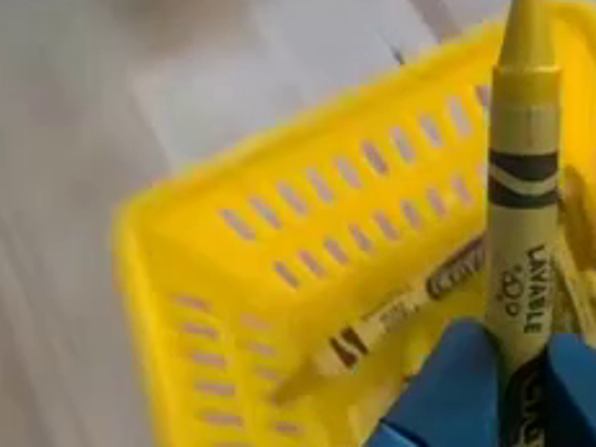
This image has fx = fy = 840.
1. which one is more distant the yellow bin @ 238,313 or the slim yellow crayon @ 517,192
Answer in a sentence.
From the camera's viewpoint, the farther of the yellow bin @ 238,313 and the slim yellow crayon @ 517,192 is the yellow bin.
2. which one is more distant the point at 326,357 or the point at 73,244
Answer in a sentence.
From the camera's viewpoint, the farther of the point at 326,357 and the point at 73,244 is the point at 73,244.
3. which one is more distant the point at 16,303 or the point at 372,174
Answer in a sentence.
From the camera's viewpoint, the farther of the point at 16,303 and the point at 372,174 is the point at 16,303.
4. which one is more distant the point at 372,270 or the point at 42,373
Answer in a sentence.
From the camera's viewpoint, the farther of the point at 372,270 and the point at 42,373 is the point at 42,373.
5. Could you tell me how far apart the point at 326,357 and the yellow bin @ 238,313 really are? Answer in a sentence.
Going straight from the point at 326,357 to the yellow bin @ 238,313 covers 2.3 cm.
